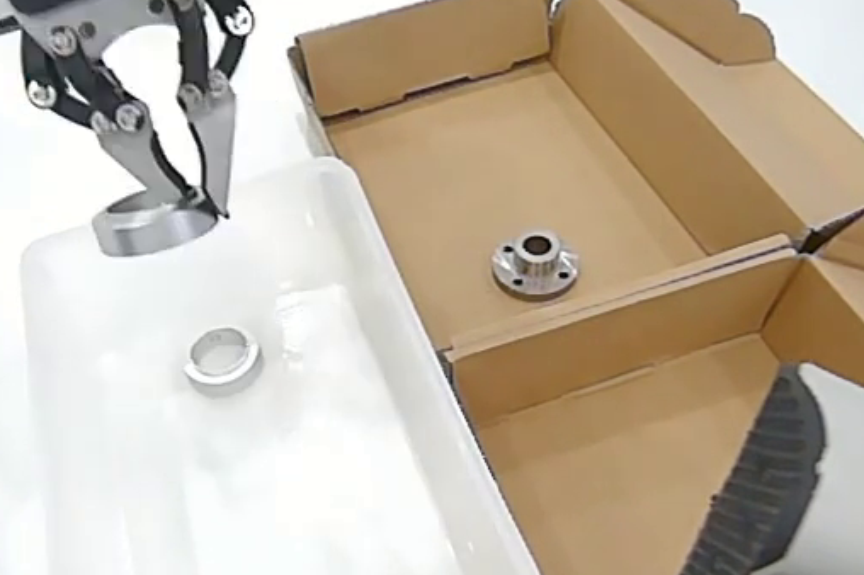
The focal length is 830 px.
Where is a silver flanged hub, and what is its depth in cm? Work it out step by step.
Location: (536, 261)
Opposite edges: (492, 263), (577, 263)
Span in the image = 577 - 492 = 85 px
Real span ≈ 5.5 cm
Depth = focal length × real span / span in the image = 830 × 5.5 / 85 = 53.7 cm
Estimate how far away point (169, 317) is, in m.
0.54
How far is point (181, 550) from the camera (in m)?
0.46
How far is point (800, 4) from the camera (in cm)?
181.0
